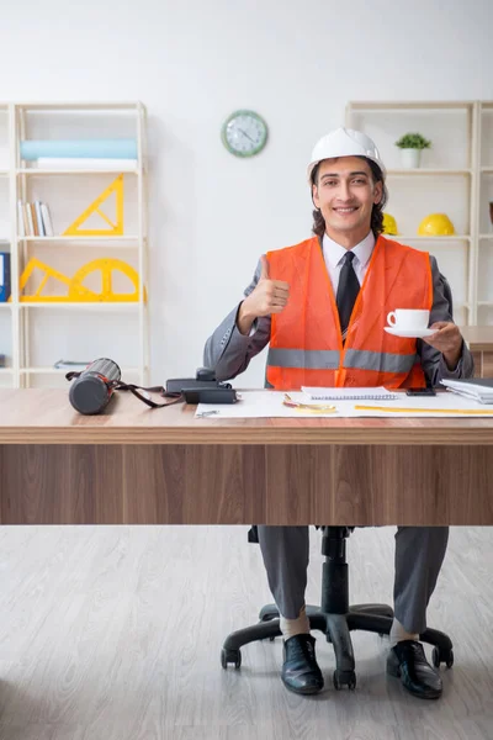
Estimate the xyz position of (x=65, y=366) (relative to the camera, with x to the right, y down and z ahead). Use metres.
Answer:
(-0.98, -0.02, 4.97)

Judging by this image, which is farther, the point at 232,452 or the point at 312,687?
the point at 312,687

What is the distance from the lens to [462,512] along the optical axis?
1567 millimetres

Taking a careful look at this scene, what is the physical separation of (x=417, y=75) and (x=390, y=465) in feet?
12.9

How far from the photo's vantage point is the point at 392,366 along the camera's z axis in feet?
7.54

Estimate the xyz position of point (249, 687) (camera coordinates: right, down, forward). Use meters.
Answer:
(0.01, 0.73, 2.11)

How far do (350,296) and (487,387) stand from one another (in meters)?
0.67

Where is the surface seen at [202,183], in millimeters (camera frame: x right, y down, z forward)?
(-242, -1035, 5082)

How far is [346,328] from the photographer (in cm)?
234

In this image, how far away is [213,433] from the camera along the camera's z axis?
60.7 inches

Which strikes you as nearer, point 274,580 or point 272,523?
point 272,523

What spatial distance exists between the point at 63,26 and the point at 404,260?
3364 mm

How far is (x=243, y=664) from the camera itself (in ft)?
7.33

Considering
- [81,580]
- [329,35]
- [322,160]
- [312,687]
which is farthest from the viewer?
[329,35]

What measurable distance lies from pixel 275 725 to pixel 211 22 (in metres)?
4.04

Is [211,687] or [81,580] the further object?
[81,580]

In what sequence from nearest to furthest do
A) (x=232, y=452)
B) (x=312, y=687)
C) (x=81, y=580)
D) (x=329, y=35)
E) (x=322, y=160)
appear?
(x=232, y=452) < (x=312, y=687) < (x=322, y=160) < (x=81, y=580) < (x=329, y=35)

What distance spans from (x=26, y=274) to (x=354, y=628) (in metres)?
3.29

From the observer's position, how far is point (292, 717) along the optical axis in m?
1.96

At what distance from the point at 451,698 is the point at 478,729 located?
0.15 metres

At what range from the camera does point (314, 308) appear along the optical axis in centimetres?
235

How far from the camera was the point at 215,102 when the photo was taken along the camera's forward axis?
5.03 m

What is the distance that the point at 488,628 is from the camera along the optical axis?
2453mm
